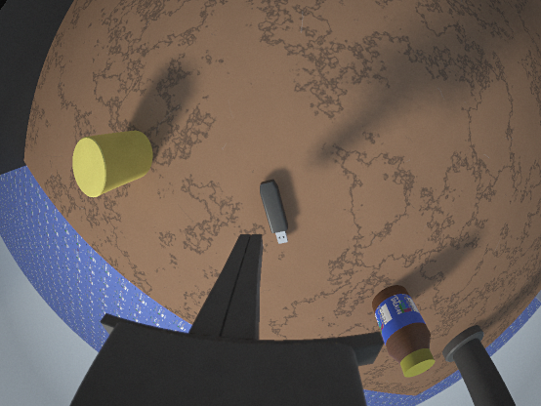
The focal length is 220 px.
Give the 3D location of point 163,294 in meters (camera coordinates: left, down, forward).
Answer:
(0.138, 0.114, 0.236)

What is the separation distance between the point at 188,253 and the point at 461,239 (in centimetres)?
29.7

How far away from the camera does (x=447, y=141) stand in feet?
0.470

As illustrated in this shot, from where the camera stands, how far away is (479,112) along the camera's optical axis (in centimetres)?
12.7

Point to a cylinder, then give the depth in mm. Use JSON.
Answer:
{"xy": [110, 161], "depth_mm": 125}

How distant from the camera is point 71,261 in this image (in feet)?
5.021

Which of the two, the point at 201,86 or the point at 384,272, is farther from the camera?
the point at 384,272

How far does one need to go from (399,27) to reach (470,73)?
0.276ft

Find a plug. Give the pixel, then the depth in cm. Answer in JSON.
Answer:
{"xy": [274, 209], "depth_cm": 16.9}

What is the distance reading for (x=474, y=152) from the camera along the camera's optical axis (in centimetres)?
14.1

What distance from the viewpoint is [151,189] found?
0.623ft

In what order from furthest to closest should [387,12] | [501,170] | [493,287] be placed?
[493,287], [501,170], [387,12]

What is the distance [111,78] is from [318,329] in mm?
366

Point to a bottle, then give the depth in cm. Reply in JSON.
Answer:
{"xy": [403, 330], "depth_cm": 14.2}

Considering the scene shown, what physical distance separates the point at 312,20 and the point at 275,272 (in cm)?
22.8

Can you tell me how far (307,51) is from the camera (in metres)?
0.138

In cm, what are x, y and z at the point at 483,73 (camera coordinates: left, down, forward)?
(-20.8, -13.4, 11.1)

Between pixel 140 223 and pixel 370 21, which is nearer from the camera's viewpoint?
pixel 370 21

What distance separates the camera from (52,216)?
138.1cm

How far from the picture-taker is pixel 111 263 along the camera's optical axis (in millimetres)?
233
